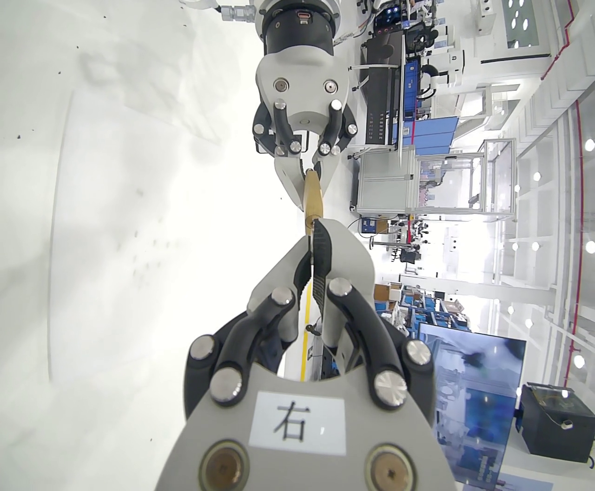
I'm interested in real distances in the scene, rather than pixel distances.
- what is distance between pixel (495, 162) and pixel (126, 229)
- 3.71m
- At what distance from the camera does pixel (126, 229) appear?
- 0.25m
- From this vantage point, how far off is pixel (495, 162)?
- 2.66m
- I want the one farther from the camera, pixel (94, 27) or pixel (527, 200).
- pixel (527, 200)
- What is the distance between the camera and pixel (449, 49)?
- 3.27m
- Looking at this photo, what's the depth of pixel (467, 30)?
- 4.80m
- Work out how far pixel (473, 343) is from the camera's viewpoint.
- 1.73m
